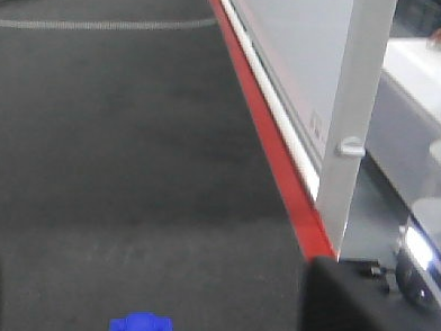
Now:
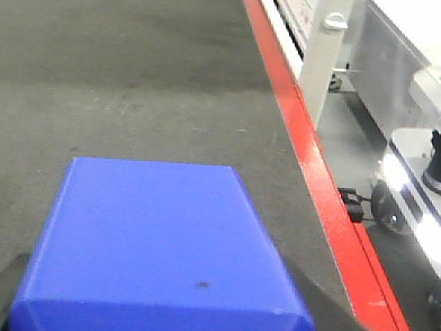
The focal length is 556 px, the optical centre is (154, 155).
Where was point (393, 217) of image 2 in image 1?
[421, 292]
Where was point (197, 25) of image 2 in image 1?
[200, 136]
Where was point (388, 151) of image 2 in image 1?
[410, 224]
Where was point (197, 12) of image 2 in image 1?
[199, 120]
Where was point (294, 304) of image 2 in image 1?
out of view
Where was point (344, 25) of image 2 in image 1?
[362, 149]
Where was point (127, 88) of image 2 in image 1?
[129, 227]
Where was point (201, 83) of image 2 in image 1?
[210, 214]
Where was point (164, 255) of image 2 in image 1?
out of view
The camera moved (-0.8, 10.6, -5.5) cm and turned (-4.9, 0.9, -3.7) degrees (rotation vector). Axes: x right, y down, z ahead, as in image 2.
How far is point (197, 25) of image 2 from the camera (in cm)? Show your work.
Same point in image 1: (200, 136)
Lens distortion: small
Corrected for the turn = (200, 136) rotated by (4.9, -0.9, 3.7) degrees = (194, 91)
Disparity in y = 91 - 25 = 66 px
Pixels from centre = 91 - 155 = -64 px
Depth = (focal length * move down - pixels from centre * move ahead) / disparity = (556 * 10.6 - (-64) * (-5.5)) / 66 = (5893.6 - 352) / 66 = 5541.6 / 66 = 84.0 cm
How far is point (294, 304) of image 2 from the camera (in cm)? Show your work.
Same point in image 1: out of view, so can't triangulate
Depth ≈ 8.9 cm
